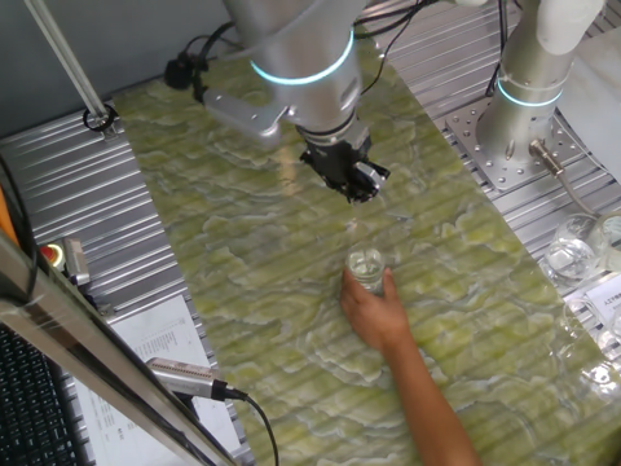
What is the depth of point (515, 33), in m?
1.029
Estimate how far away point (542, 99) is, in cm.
110.2
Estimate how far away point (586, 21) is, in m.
0.963
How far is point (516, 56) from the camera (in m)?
1.043
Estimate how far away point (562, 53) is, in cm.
101.2
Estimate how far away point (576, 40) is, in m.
1.004
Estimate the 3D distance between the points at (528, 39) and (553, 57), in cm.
5.4
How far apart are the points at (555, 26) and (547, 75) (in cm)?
11.8
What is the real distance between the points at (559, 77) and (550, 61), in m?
0.055
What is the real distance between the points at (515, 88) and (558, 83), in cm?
7.6
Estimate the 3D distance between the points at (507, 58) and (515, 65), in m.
0.023
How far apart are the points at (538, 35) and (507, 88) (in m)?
0.147
